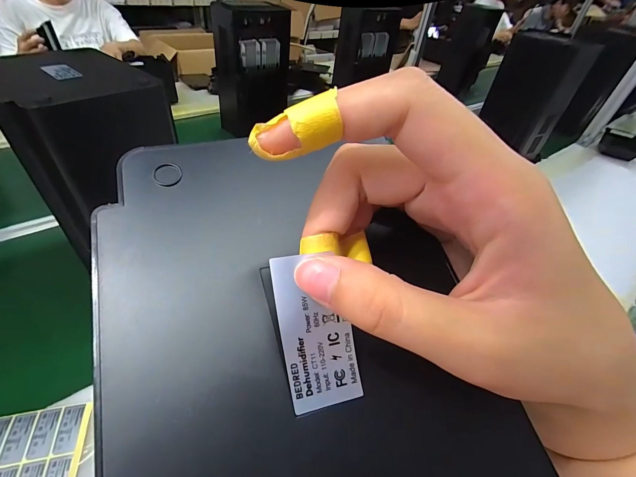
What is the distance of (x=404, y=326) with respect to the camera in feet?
0.274

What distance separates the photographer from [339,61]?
3.991ft

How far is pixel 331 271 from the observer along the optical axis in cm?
9.3

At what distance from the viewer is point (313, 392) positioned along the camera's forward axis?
0.105 meters

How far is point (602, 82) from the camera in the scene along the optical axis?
3.946 feet

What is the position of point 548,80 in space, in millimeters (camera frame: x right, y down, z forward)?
(639, -434, 884)

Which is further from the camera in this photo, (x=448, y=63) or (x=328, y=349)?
(x=448, y=63)

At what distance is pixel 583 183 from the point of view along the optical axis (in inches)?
40.04

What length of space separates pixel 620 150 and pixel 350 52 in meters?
1.069

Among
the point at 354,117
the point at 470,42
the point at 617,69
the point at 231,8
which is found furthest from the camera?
the point at 470,42

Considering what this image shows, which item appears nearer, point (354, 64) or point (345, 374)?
point (345, 374)

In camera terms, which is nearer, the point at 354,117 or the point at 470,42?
the point at 354,117

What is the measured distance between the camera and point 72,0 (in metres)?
1.171

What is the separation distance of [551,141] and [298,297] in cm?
171.4

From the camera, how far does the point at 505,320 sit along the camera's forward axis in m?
0.087

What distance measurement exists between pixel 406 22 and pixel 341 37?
100.6cm

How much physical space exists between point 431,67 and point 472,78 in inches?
9.20

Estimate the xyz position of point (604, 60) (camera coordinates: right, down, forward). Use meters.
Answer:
(1.067, -0.658, 1.196)

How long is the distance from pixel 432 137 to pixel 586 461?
281 mm

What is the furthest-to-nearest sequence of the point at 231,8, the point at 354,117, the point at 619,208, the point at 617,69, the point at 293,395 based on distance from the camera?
the point at 617,69, the point at 619,208, the point at 231,8, the point at 293,395, the point at 354,117

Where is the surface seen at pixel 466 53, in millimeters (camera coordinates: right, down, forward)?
(684, -848, 1459)

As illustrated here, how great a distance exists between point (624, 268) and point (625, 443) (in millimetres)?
742

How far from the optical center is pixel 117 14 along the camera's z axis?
1.280m
